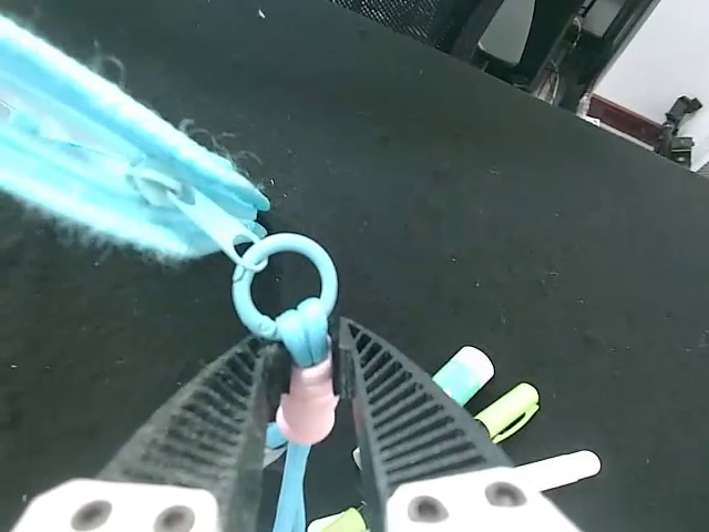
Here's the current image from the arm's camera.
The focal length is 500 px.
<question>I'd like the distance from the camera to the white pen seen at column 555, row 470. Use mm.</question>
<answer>The white pen seen at column 555, row 470 sits about 232 millimeters away.</answer>
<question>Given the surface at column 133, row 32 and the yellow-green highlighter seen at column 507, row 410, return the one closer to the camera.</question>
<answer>Should be the yellow-green highlighter seen at column 507, row 410.</answer>
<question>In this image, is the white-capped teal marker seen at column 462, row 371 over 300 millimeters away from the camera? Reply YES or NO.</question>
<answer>NO</answer>
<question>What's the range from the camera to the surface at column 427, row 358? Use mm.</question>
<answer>I'd estimate 253 millimeters.</answer>
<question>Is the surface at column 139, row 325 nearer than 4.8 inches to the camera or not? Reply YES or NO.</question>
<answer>NO</answer>
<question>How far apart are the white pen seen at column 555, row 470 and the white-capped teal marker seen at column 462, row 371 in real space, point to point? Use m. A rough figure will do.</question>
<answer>About 0.06 meters.</answer>
